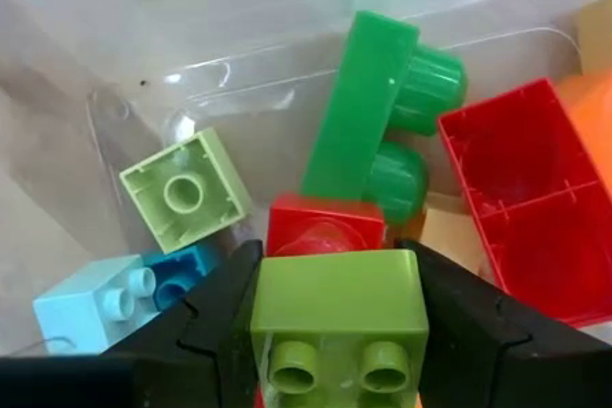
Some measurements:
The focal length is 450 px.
If your eyes travel up the frame, which of the lime green block at column 337, row 318 or the red block at column 543, row 212 is the final one they meet? Format: JSON
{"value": "the red block"}

A shout from the camera bounces off each object. Which of the red block at column 543, row 212 or the lime green block at column 337, row 318 sends its echo back slower? Format: JSON
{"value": "the red block"}

If you widened the canvas to add room next to the long green block at column 372, row 114 on the side away from the red block at column 543, row 212, which edge would you extend, left or right? Format: JSON
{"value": "left"}

After turning the image a quarter turn clockwise, would the long green block at column 372, row 114 sit below or above the red block at column 543, row 212? Format: JSON
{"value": "above"}

If the red block at column 543, row 212 and the lime green block at column 337, row 318 swapped places, would the red block at column 543, row 212 look smaller to the camera afterward? Format: JSON
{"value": "no"}

If someone viewed this photo upside down, would the red block at column 543, row 212 look higher than the lime green block at column 337, row 318 to them? Format: JSON
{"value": "no"}

